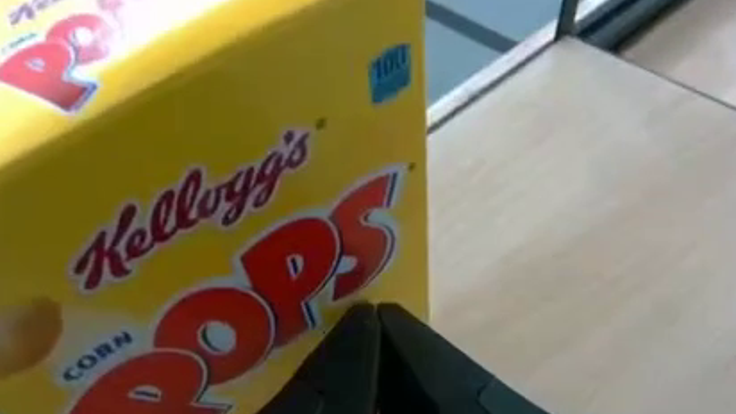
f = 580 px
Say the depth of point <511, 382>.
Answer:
156 millimeters.
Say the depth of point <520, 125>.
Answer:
220 millimeters.
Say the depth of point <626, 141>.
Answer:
210 millimeters.
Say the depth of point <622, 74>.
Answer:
233 millimeters.
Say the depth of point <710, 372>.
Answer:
155 millimeters.
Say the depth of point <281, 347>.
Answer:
103 millimeters.
